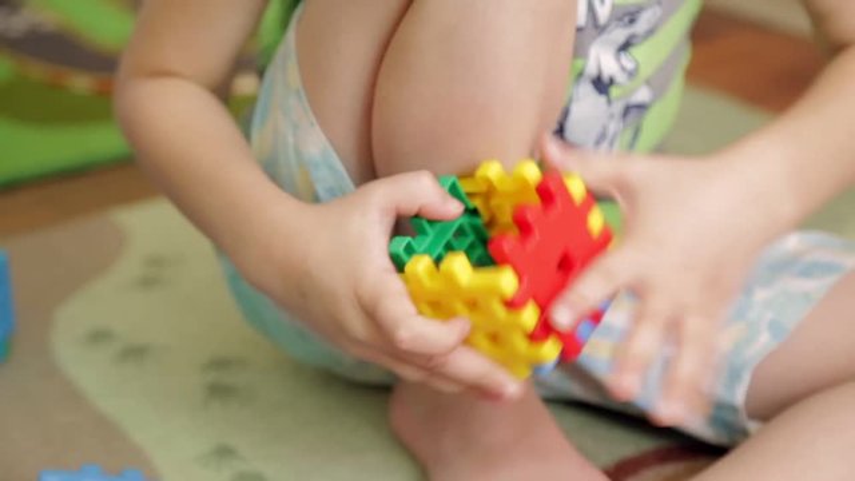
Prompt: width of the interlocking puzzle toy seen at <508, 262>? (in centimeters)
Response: 6.8

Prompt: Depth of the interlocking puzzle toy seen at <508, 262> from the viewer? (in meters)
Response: 0.635

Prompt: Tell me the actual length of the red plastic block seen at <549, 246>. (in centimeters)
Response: 5.5

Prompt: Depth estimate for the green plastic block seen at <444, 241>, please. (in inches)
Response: 26.8

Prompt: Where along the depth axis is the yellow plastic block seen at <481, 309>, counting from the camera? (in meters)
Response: 0.644

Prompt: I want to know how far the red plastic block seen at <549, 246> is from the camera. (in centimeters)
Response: 64.2

